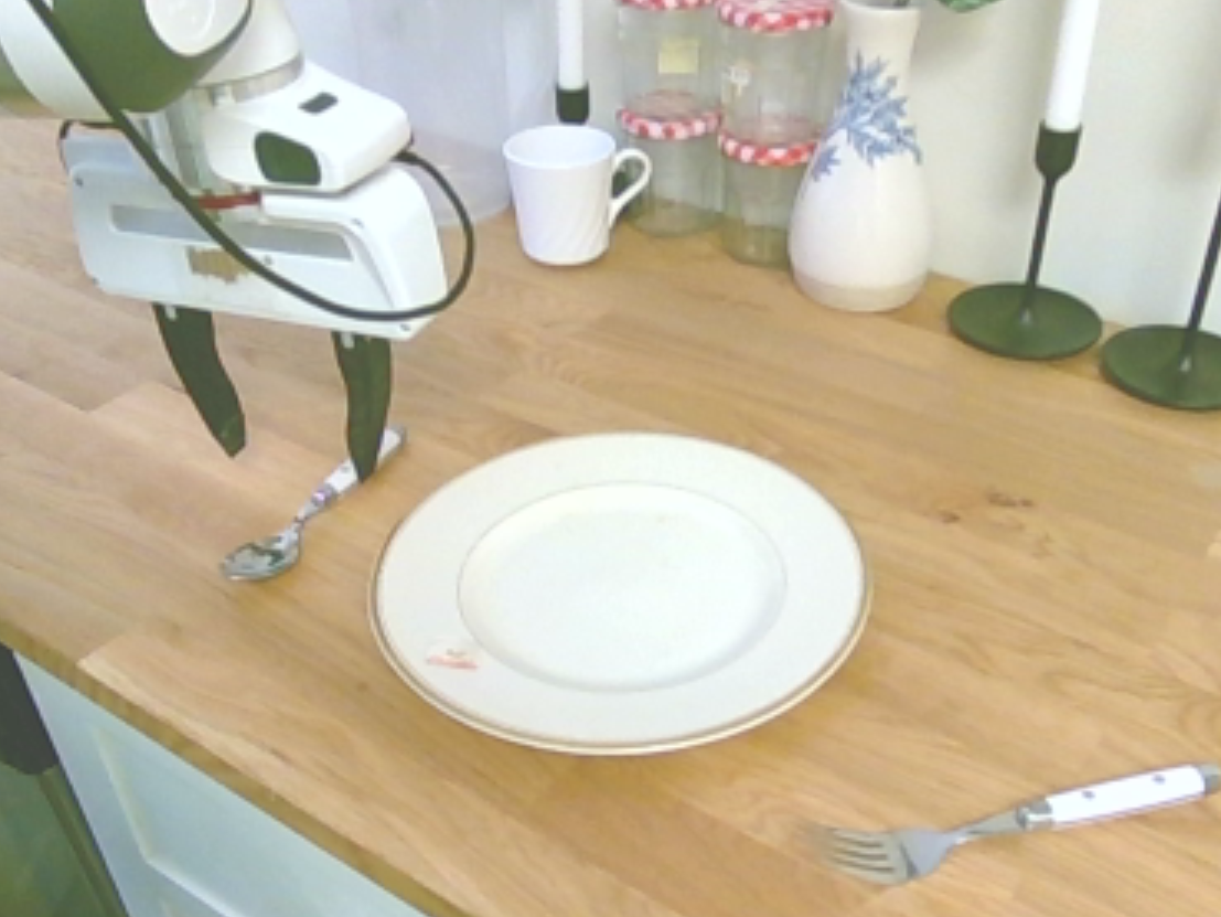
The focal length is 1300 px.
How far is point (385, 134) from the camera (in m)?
0.59
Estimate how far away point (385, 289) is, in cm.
61.4
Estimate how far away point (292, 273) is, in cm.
63.1
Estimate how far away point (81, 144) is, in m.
0.65
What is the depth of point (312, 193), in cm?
58.9
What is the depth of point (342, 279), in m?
0.62
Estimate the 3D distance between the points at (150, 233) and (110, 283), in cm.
4.8
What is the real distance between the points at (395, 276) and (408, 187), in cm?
4.4
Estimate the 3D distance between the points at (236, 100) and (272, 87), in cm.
1.8
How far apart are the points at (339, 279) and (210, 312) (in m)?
0.11
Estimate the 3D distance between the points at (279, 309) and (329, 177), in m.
0.10
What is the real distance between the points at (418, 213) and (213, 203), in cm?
9.5
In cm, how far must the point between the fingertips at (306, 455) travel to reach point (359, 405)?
7.1
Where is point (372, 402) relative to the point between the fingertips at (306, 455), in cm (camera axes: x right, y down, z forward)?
4.8, -2.4, -4.6
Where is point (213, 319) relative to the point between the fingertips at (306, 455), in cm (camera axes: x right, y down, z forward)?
-4.0, -7.0, -3.2
